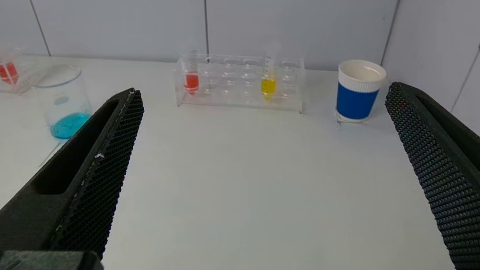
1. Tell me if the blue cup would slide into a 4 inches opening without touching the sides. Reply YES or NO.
YES
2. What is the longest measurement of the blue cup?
about 4.2 inches
